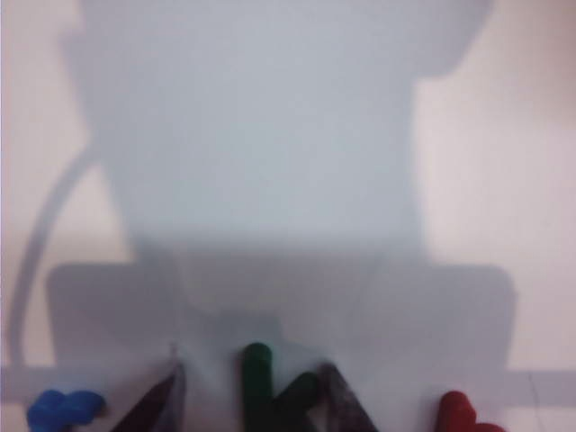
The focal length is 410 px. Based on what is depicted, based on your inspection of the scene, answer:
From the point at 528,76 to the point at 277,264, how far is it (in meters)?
0.067

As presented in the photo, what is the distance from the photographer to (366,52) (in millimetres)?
84

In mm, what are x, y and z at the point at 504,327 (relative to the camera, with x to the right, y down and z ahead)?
(51, 27, 100)

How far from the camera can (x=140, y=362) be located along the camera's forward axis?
3.94 inches

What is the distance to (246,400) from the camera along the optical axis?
9.6 cm

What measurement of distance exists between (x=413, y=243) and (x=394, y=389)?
3.8 cm

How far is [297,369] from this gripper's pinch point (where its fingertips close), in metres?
0.011

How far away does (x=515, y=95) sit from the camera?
0.087 m

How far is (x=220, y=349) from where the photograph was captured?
0.100 metres

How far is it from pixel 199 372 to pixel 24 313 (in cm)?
4.3

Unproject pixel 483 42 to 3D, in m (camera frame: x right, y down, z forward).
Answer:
(0.039, -0.035, 0.084)

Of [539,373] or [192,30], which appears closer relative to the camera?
[192,30]

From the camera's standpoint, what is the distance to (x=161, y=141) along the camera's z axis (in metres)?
0.087

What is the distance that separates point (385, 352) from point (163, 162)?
0.069 meters

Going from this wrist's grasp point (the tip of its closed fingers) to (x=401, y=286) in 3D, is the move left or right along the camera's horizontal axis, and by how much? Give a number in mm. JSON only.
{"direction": "right", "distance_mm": 35}

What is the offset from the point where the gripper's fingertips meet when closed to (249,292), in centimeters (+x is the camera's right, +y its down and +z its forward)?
(-0.1, -1.9, 0.1)

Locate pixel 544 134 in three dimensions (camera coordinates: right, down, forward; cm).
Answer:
(5.4, -1.7, 8.9)

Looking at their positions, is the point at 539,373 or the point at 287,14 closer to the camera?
the point at 287,14

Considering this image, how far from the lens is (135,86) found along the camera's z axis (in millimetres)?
85

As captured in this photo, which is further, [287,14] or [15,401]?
[15,401]

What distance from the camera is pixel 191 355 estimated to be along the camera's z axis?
3.93 inches

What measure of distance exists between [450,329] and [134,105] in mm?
88

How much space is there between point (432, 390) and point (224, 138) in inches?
3.15

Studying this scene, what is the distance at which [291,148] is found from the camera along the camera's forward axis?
0.088 metres
